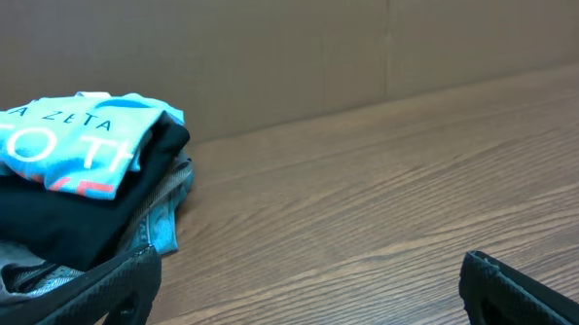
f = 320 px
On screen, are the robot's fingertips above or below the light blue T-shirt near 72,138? below
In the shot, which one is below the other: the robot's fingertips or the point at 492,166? the robot's fingertips
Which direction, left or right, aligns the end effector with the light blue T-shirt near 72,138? left
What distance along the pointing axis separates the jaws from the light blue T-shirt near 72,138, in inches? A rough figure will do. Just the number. 8
